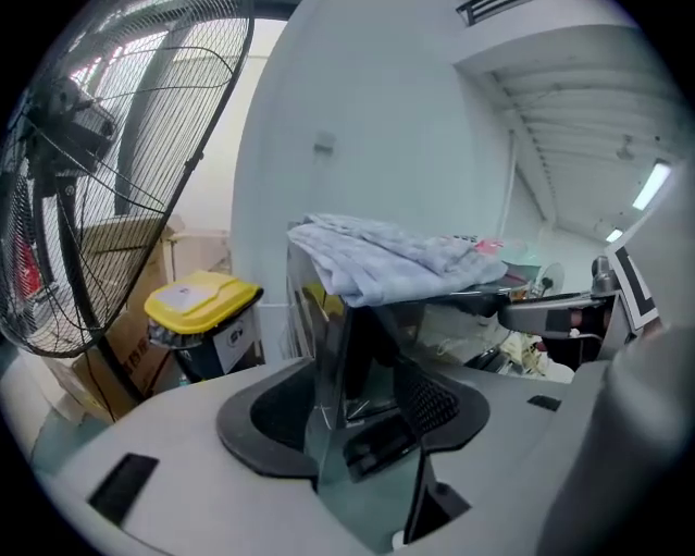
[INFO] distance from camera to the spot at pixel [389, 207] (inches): 34.8
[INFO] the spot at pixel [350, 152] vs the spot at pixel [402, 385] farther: spot at pixel [350, 152]
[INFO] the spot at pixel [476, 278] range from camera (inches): 4.6
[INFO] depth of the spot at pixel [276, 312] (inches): 26.5
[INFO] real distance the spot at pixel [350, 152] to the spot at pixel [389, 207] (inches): 14.3
